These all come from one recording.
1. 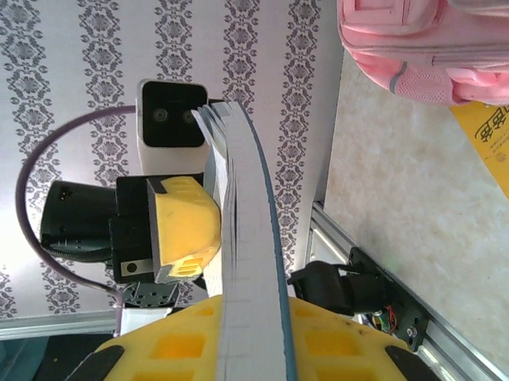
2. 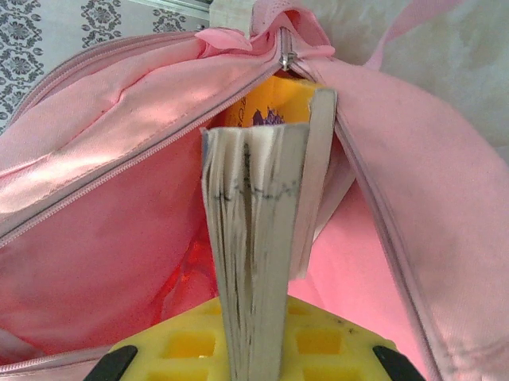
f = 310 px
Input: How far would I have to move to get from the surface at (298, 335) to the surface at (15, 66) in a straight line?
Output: 695 mm.
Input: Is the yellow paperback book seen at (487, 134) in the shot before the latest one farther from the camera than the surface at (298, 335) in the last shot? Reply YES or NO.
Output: YES.
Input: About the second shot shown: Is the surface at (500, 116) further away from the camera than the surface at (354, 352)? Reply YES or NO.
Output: YES.
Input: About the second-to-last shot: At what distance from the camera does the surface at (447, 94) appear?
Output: 312 mm.
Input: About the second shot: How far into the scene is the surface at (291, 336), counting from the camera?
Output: 67 mm.
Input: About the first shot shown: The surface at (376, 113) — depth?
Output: 524 mm.
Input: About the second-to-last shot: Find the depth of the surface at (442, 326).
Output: 392 mm.
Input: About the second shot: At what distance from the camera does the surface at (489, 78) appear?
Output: 210 mm.
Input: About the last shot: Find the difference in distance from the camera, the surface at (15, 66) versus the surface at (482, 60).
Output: 335 mm.
